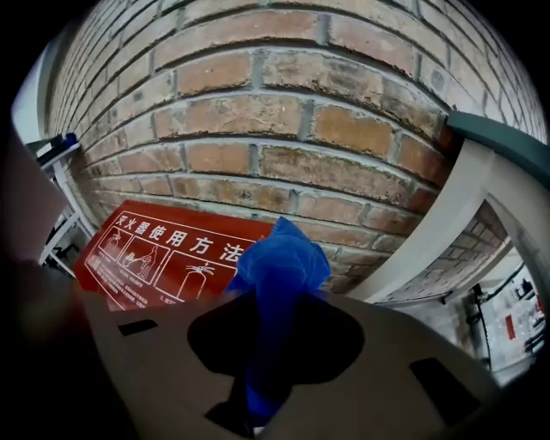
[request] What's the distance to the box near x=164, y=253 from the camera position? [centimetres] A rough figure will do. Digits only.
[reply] 12
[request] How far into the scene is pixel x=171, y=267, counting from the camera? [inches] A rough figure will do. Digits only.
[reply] 4
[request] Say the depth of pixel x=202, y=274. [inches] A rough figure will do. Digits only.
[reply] 5
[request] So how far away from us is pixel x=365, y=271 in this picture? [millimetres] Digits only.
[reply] 305
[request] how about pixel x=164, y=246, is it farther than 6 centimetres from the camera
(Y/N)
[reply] Y
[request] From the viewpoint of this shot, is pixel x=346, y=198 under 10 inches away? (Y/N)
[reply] Y
